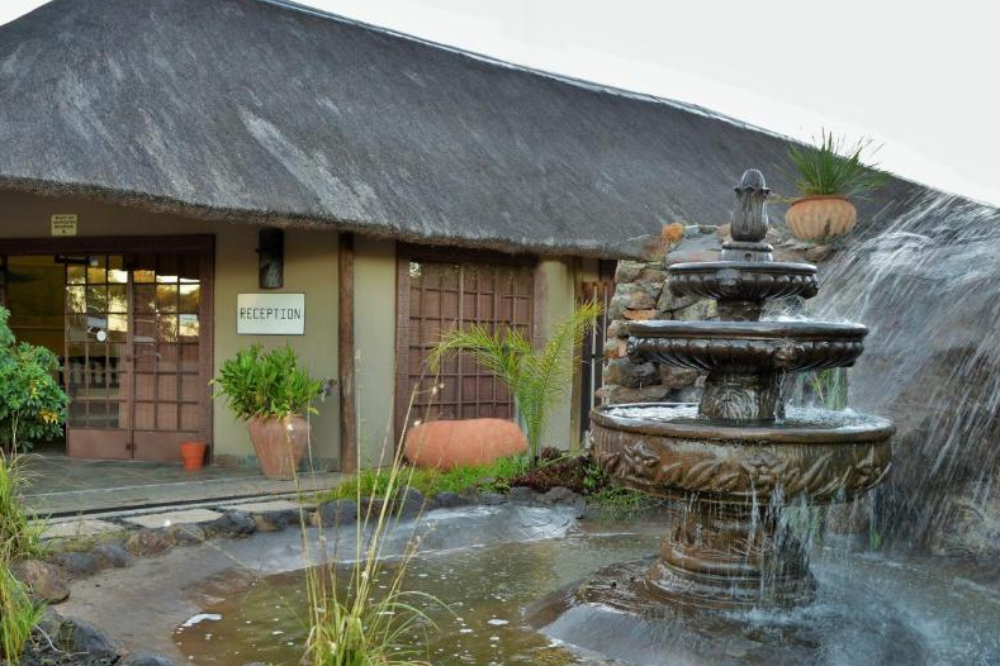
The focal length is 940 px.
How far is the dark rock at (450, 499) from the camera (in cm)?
591.4
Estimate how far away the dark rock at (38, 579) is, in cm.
379.1
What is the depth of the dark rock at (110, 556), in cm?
439.5
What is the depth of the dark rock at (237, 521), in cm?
508.6
